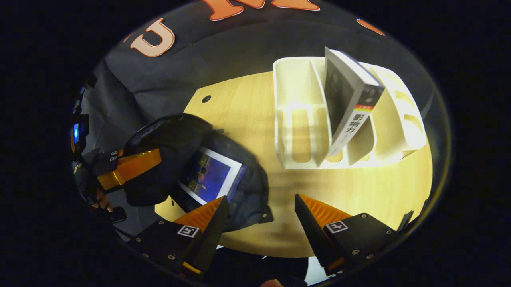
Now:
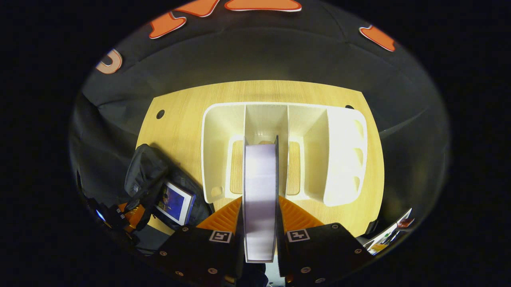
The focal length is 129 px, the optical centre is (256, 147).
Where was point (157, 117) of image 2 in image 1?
[203, 101]
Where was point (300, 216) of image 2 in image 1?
on the gripper
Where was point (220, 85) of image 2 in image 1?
[268, 73]
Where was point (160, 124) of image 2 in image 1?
[206, 106]
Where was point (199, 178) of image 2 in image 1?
[253, 148]
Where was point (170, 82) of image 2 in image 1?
[219, 68]
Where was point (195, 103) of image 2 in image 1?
[245, 86]
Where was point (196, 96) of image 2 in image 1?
[245, 82]
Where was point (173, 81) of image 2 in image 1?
[223, 66]
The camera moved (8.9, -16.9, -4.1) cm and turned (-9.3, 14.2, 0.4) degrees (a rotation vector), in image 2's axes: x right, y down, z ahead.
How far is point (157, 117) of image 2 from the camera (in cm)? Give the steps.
In image 1: (203, 101)
Lens distortion: too large to triangulate
Depth ~ 48.5 cm
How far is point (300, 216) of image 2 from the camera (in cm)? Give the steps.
In image 1: it moves with the camera, so can't triangulate
Depth ~ 9.1 cm
